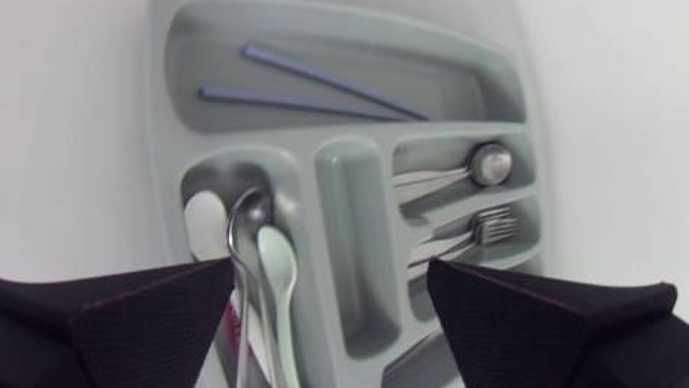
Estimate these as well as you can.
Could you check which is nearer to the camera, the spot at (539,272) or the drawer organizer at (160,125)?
The drawer organizer at (160,125).

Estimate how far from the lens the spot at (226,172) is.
About 16.1 cm.

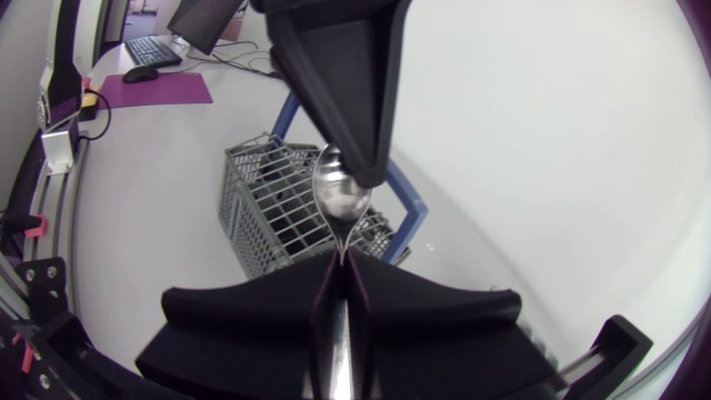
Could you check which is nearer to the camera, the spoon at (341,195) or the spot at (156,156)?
The spoon at (341,195).

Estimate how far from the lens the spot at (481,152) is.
About 66.8 cm.

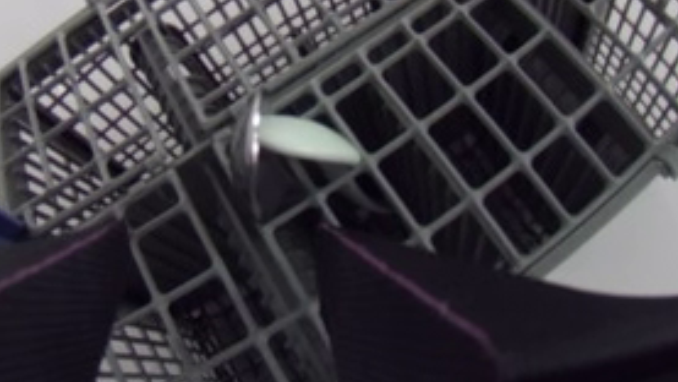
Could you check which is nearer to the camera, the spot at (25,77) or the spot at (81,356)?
The spot at (81,356).

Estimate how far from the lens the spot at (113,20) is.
About 16.2 cm.

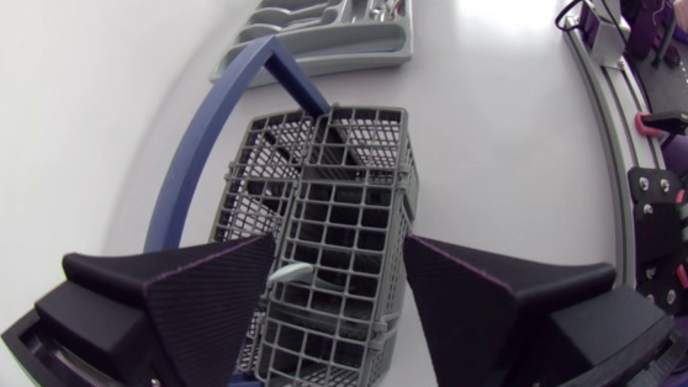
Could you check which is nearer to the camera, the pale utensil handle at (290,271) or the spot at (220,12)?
The pale utensil handle at (290,271).

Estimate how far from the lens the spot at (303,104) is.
About 20.5 cm.

